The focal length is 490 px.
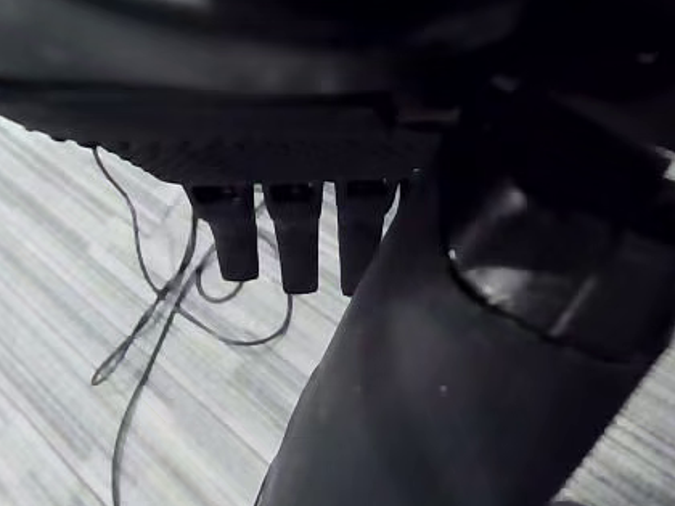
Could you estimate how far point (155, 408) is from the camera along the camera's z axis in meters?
0.653

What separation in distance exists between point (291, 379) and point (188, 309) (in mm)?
191

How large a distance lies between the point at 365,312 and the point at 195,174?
0.040m

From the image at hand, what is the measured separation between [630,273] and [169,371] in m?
0.689

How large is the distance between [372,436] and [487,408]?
2.3cm

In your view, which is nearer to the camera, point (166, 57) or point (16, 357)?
point (166, 57)

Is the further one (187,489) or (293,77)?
(187,489)

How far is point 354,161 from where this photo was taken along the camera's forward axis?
0.261ft

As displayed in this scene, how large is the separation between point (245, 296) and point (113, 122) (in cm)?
61.4

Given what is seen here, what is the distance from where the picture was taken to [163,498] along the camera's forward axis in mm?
606

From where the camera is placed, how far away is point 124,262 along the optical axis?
29.68 inches

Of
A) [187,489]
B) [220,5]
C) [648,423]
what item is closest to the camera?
[220,5]

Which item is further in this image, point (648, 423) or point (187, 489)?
point (187, 489)

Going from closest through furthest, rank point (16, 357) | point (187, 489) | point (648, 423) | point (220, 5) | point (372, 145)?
point (220, 5)
point (372, 145)
point (648, 423)
point (187, 489)
point (16, 357)

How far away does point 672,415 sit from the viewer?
0.462 metres

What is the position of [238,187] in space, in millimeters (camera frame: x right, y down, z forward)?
(-20, -13, 101)

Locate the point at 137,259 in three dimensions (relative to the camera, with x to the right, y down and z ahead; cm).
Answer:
(-30.3, 1.1, 74.7)

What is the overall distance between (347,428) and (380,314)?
0.98 inches

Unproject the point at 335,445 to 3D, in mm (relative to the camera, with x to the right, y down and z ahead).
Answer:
(0, 35, 86)

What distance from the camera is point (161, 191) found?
777mm

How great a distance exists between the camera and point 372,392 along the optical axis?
7.5cm

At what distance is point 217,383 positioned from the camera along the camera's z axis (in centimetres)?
63.7

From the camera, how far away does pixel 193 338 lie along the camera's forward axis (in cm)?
67.2
